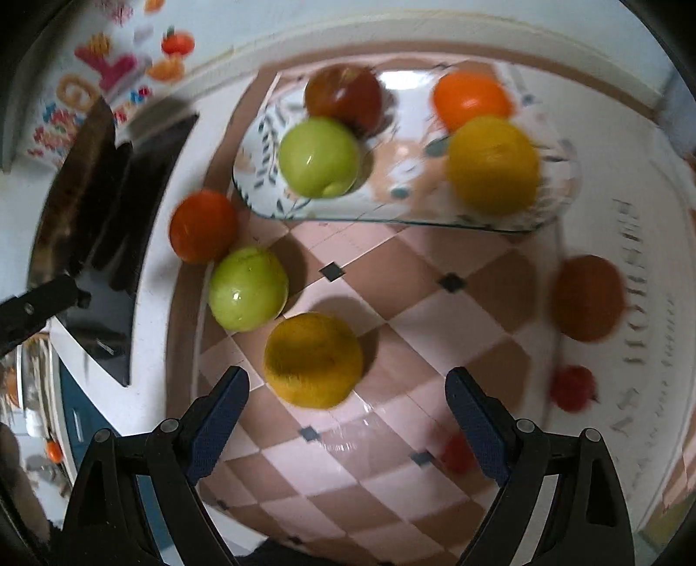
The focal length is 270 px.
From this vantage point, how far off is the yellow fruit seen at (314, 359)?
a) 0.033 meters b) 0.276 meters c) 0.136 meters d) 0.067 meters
c
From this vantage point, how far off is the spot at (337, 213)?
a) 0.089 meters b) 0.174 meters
b
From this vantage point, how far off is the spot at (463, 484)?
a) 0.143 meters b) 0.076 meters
a
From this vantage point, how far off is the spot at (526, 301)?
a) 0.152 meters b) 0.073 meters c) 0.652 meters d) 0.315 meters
a
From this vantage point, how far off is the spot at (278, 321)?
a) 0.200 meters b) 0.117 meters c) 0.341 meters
a
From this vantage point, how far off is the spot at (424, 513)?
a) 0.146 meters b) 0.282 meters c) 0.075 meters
a
